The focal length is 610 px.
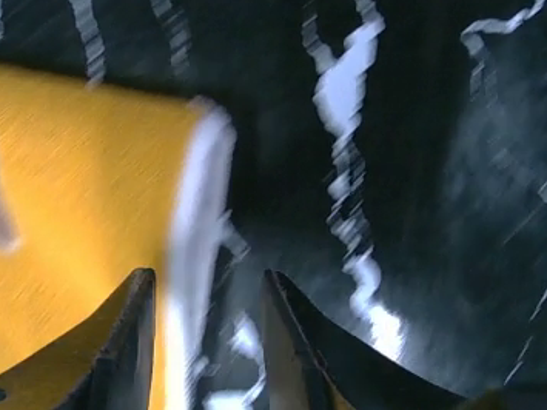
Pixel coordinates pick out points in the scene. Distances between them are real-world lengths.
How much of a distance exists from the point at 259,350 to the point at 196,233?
0.139 ft

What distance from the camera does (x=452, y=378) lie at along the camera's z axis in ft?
0.581

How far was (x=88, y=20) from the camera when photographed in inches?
6.32

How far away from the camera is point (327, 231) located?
169 millimetres

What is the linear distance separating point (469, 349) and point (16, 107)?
0.143 meters

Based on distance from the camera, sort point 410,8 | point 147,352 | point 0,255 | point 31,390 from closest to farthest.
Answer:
point 31,390
point 147,352
point 410,8
point 0,255

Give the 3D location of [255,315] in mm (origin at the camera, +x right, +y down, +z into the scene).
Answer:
(-6, 33, 180)

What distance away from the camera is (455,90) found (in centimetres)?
15.4

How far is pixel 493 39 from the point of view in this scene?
0.149 metres

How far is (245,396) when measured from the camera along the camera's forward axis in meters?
0.189

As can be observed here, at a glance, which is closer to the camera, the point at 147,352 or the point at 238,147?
the point at 147,352

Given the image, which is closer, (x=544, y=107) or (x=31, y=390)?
(x=31, y=390)

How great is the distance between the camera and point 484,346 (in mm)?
173

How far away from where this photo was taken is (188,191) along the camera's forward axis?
6.39 inches

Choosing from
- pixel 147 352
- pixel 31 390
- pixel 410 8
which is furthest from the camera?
pixel 410 8

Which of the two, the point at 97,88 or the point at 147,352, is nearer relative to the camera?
the point at 147,352

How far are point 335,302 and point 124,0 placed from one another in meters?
0.102

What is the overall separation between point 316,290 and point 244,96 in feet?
0.193

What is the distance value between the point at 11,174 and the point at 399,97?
4.22 inches

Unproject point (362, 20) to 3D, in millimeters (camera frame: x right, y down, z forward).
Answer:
(22, -45, 152)

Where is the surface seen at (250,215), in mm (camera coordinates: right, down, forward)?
(-7, 3, 171)

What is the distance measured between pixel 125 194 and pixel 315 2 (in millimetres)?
70

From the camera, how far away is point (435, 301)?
0.561ft
